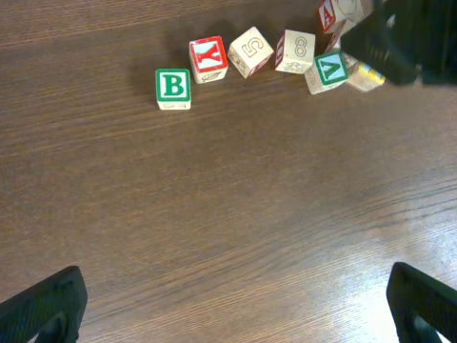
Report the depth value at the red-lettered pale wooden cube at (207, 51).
Estimated at 11.0 in.
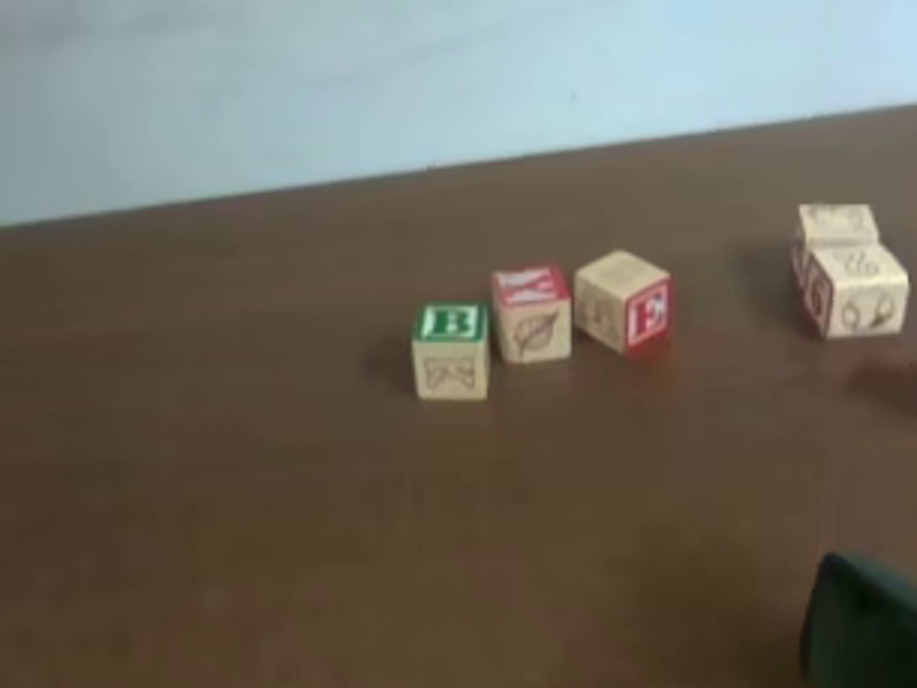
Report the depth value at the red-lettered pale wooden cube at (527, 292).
Estimated at 16.9 in.
